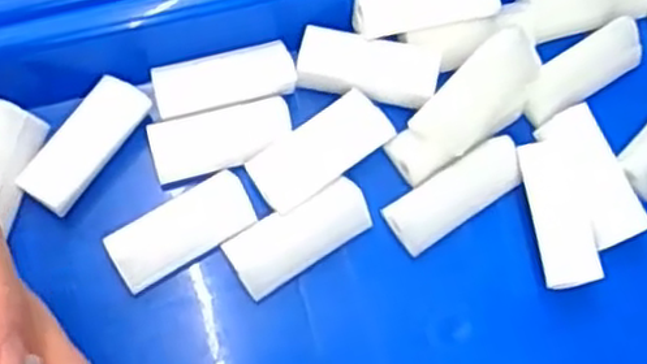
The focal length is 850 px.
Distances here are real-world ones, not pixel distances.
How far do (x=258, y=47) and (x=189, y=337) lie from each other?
97 millimetres

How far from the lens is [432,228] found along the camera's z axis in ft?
0.900

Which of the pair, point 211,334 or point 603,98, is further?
point 603,98

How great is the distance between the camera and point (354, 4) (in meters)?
0.276

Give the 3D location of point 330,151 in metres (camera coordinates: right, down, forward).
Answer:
(0.002, -0.010, 0.272)

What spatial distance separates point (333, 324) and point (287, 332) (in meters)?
0.015

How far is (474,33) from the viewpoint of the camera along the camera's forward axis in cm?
28.2

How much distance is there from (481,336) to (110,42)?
150 mm

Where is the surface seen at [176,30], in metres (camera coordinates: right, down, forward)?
(-0.047, -0.049, 0.271)

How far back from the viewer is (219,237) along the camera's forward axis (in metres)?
0.269

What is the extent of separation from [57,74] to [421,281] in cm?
13.4

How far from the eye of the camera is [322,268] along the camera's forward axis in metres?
0.273

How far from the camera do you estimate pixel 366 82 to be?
0.918 feet

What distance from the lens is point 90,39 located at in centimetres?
26.5

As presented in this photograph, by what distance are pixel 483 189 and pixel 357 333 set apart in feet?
0.202

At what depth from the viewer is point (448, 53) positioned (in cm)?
28.2

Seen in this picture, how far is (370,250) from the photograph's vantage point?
0.274 m

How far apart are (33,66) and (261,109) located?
2.87 inches

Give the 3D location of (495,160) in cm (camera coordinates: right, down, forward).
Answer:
(5.5, -0.7, 27.5)
